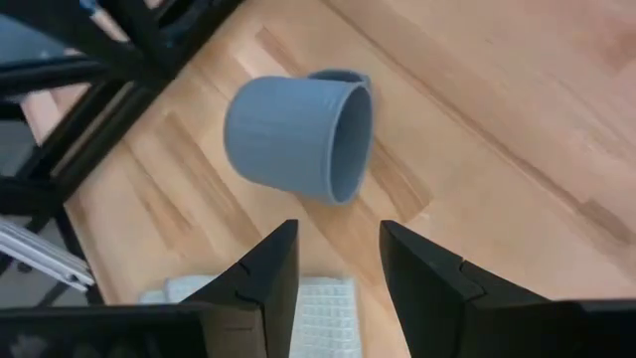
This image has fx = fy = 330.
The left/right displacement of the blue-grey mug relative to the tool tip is 2 cm left.
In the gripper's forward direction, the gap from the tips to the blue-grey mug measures 10 cm.
